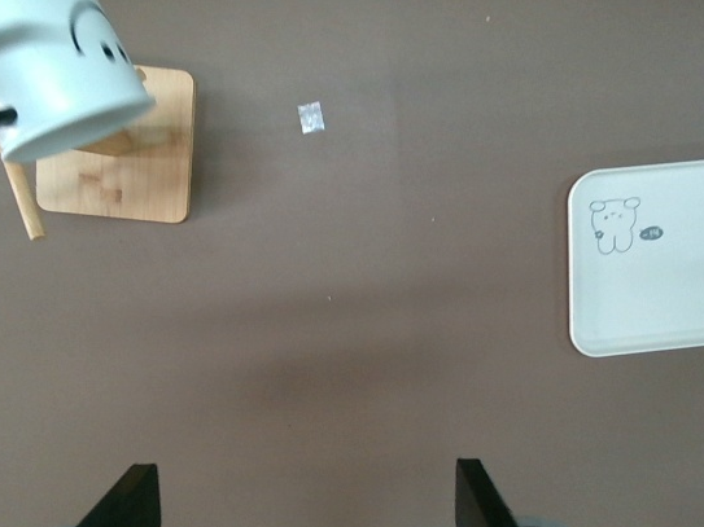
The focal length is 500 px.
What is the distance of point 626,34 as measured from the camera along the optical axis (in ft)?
1.823

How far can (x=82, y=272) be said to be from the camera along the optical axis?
0.554m

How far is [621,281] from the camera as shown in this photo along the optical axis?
593 mm

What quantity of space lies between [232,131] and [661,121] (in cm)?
47.7

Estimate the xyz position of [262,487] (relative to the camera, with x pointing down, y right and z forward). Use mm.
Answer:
(275, -110, 602)

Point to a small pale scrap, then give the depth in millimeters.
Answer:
(309, 118), 547 millimeters

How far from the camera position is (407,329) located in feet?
1.922

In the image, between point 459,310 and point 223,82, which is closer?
point 223,82

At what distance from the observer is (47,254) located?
1.803 feet

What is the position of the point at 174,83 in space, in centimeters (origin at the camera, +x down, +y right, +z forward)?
(-18.7, -18.5, 52.5)

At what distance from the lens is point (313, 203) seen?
0.560 m

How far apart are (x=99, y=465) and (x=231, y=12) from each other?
0.539 m

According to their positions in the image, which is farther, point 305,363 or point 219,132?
point 305,363

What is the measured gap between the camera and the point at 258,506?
23.82 inches

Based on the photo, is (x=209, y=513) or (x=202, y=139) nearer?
(x=202, y=139)

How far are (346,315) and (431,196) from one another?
165 millimetres

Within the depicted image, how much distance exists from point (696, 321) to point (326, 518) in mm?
513

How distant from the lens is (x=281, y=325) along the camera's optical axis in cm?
57.6
